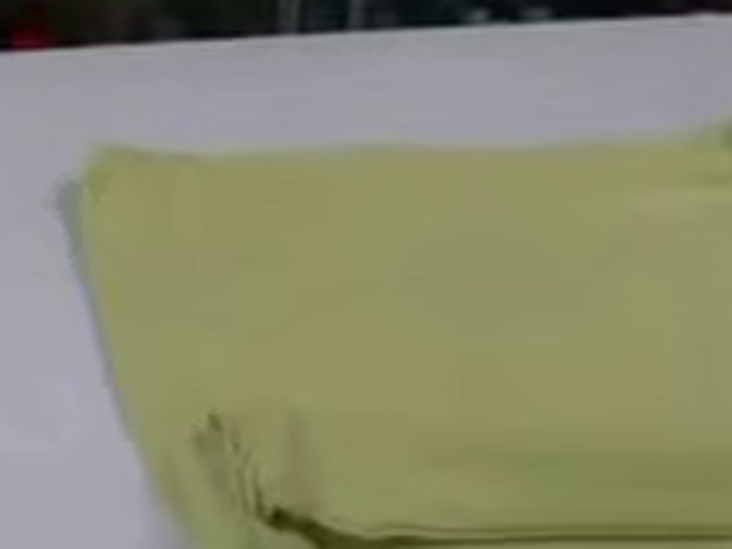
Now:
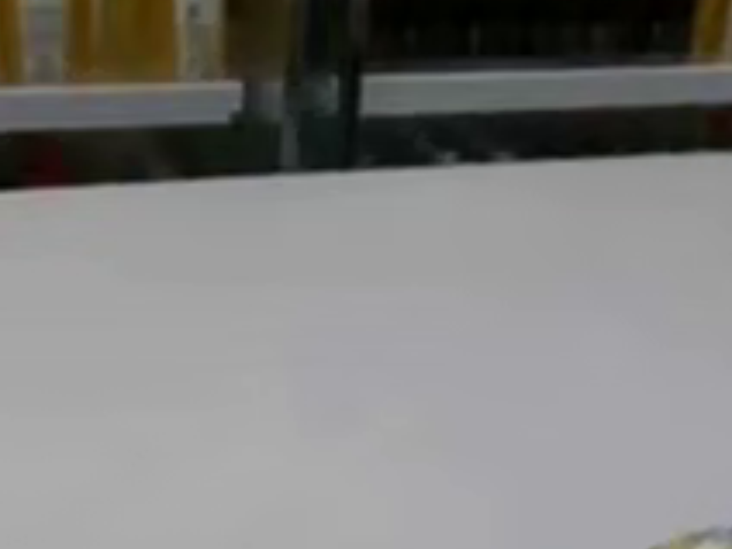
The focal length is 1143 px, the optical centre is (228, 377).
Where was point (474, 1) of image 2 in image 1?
out of view
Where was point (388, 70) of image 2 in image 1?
out of view
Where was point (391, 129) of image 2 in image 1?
out of view
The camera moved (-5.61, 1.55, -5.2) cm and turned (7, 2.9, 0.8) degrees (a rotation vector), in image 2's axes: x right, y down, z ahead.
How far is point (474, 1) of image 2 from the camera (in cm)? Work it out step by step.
Same point in image 1: out of view, so can't triangulate
Estimated depth ≈ 116.3 cm
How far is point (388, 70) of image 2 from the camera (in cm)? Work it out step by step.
Same point in image 1: out of view, so can't triangulate
Estimated depth ≈ 113.6 cm
